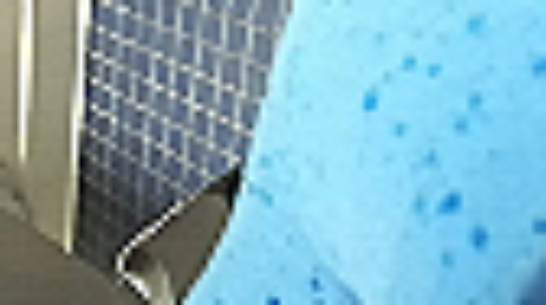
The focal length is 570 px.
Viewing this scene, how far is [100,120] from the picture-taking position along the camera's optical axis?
1.141 metres

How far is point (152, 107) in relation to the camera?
39.97 inches

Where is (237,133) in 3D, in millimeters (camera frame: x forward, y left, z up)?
(880, 52, 31)

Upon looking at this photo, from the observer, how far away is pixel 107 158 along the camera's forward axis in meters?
1.154

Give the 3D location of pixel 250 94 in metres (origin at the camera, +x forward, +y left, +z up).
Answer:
(0.843, 0.031, 0.087)

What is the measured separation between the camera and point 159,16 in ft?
3.130

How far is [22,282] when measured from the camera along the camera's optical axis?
0.239m

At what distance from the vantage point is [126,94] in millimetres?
1063

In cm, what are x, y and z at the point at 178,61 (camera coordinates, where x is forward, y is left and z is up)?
(94.1, 15.1, 15.0)

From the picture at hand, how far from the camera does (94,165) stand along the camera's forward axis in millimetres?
1196

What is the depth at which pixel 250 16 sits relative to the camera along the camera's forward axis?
811 mm

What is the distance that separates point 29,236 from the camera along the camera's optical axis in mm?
248
